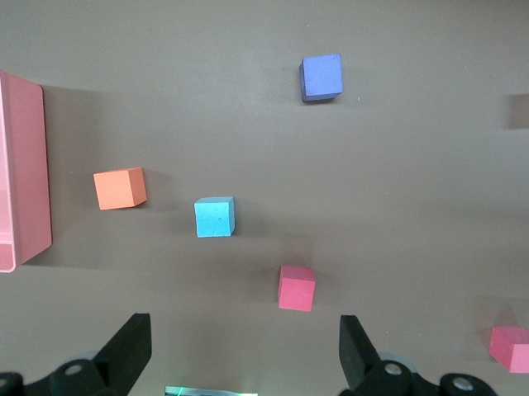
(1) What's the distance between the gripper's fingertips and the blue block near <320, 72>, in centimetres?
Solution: 43.9 centimetres.
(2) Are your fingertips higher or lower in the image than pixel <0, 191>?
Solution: Lower.
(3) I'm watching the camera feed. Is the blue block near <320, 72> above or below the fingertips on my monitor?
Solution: Above.
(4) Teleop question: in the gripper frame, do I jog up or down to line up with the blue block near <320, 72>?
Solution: Up.
